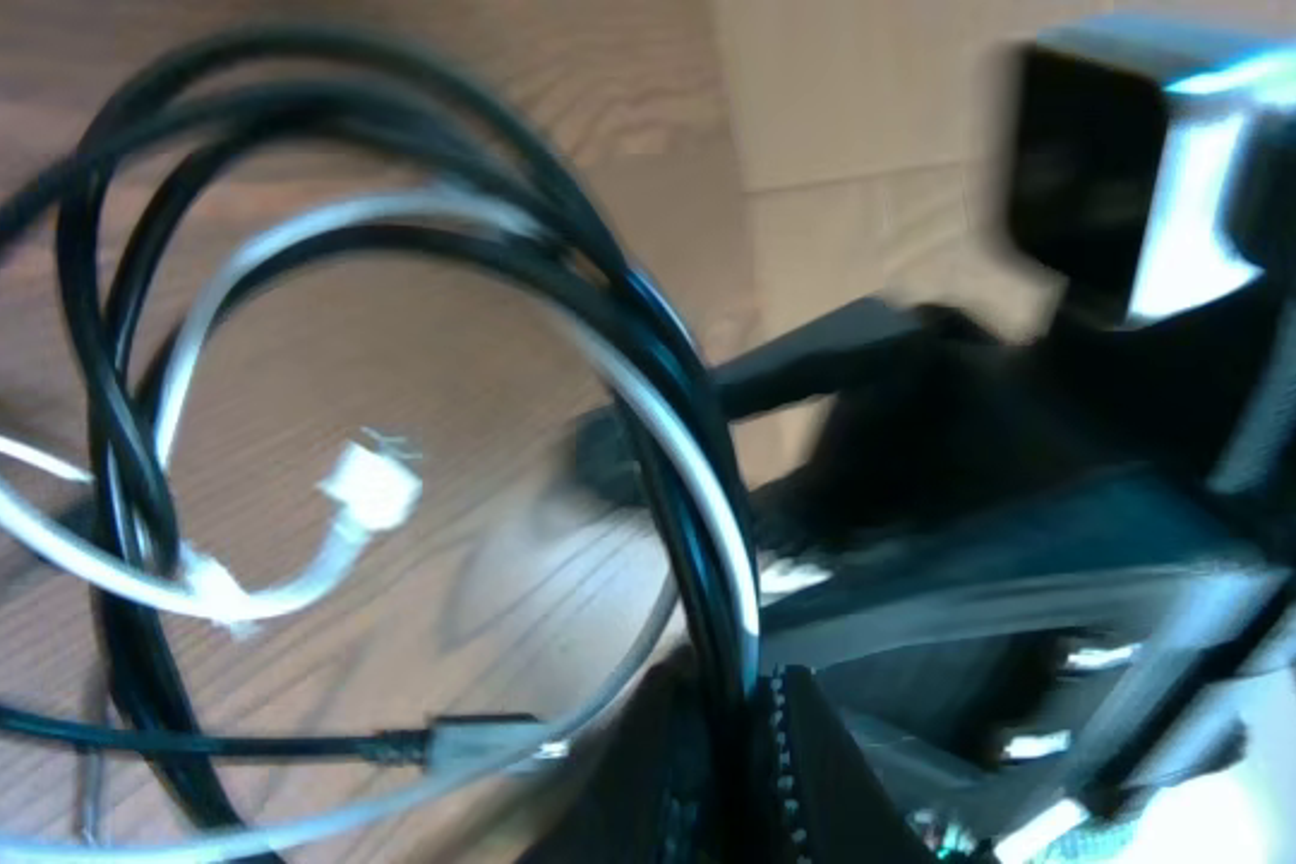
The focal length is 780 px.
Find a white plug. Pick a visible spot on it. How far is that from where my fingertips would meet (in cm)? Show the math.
Where the fingertips would meet: at (726, 708), depth ≈ 9.5 cm
White plug: at (375, 488), depth ≈ 36.3 cm
Forward = object depth - fingertip depth = 36.3 - 9.5 = 26.8 cm
Right of the fingertips ≈ -16.7 cm
Down from the fingertips ≈ -0.8 cm
Straight-line distance = sqrt(forward^2 + right^2 + down^2) = sqrt(26.8^2 + (-16.7)^2 + (-0.8)^2) = 31.6 cm
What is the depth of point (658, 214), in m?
0.652
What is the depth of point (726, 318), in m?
0.785
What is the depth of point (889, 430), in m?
0.174
